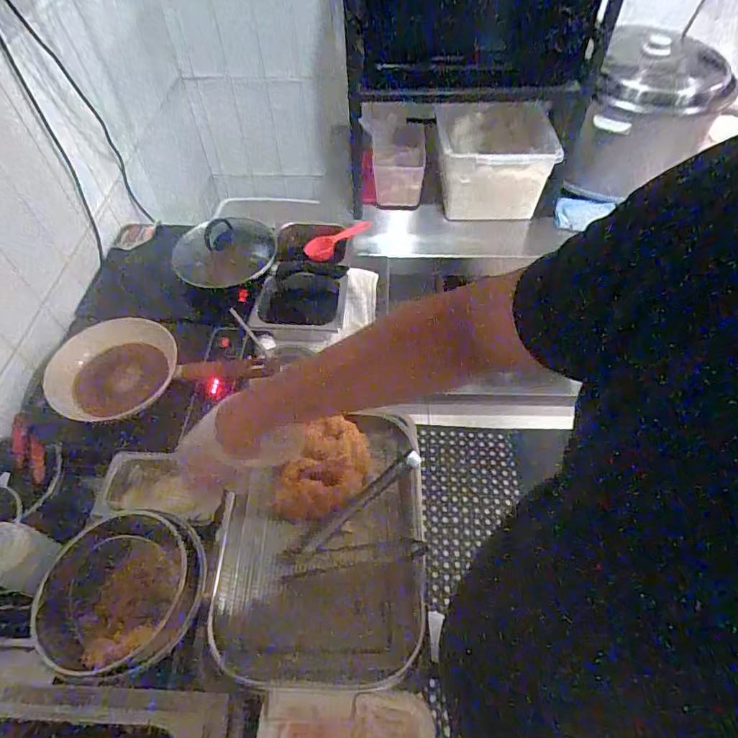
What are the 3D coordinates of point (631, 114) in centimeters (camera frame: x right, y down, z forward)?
(55.8, -54.0, 100.3)

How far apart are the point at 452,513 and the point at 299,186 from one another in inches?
56.75

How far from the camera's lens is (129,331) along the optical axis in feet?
2.843

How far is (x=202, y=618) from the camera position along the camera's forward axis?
2.018 feet

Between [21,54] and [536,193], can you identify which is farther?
[536,193]

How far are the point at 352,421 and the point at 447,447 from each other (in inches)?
6.39

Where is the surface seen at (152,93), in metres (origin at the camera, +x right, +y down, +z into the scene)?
(-0.702, -0.894, 1.535)

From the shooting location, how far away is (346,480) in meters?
0.711

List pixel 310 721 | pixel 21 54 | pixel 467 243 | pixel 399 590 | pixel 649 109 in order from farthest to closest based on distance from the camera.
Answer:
pixel 467 243 → pixel 649 109 → pixel 21 54 → pixel 399 590 → pixel 310 721

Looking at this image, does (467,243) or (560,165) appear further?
(467,243)

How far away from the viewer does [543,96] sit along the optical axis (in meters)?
0.957

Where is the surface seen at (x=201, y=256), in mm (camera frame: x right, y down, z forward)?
(-344, -232, 972)

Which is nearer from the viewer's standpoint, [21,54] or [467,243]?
[21,54]

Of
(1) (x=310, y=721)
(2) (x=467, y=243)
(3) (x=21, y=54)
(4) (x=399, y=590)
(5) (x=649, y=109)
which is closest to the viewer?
(1) (x=310, y=721)

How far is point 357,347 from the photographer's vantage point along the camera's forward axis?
967 millimetres

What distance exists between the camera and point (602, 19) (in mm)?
819

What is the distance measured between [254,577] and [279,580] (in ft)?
0.117

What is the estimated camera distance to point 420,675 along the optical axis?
0.589 meters

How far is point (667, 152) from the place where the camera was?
3.652 feet

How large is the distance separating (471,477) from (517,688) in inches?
10.98

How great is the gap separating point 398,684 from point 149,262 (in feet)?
3.024

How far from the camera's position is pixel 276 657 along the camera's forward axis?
2.010 ft
